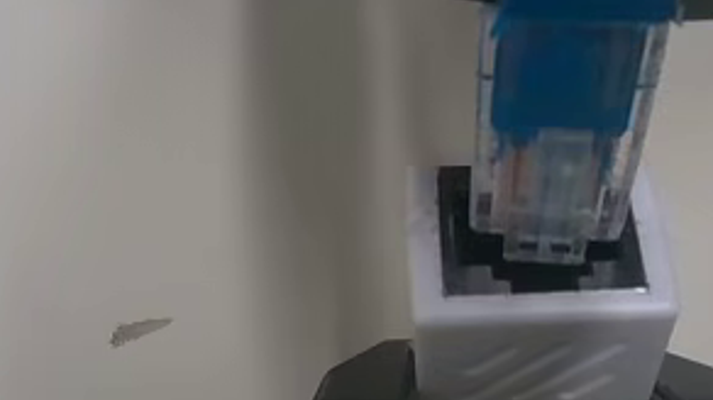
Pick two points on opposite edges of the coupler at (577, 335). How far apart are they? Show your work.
Physical size ≈ 2.0 cm
Opposite edges: (413, 341), (669, 333)
Apparent size = √((669 - 413)² + (341 - 333)²) = 256 px
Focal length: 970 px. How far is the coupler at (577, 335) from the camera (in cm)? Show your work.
Depth = focal length · physical size / apparent size = 970 · 2.0 / 256 = 7.6 cm
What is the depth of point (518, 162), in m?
0.070
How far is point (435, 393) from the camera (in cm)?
8.1
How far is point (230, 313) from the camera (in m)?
0.109
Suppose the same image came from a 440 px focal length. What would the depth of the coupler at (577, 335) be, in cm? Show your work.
Depth = focal length · physical size / apparent size = 440 · 2.0 / 256 = 3.4 cm
